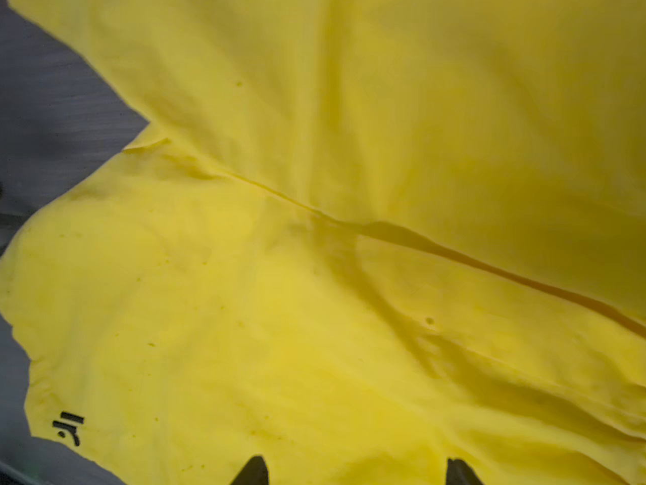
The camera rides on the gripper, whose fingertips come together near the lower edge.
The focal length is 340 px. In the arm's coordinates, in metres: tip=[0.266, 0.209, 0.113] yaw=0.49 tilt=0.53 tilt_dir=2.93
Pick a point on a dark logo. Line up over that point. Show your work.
Dark logo: at (68, 427)
Going straight down, the gripper lands at: (419, 370)
Gap right in the image ≈ -0.315 m
Gap up in the image ≈ -0.098 m
Image right, in the arm's axes = (cos(yaw), sin(yaw)) = (cos(0.49), sin(0.49)) = (0.882, 0.471)
Image up, in the arm's axes = (-sin(yaw), cos(yaw)) = (-0.471, 0.882)
Move = gap right × image right + gap up × image up = -0.315 × (0.882, 0.471) + (-0.098) × (-0.471, 0.882) = (-0.232, -0.235) m
New position = tip + move = (0.266, 0.209) + (-0.232, -0.235) = (0.034, -0.026) m
Length of the move = √((-0.232)² + (-0.235)²) = 0.330 m
Lined up already (within 0.02 m)? 0.330 ≥ 0.02, so no
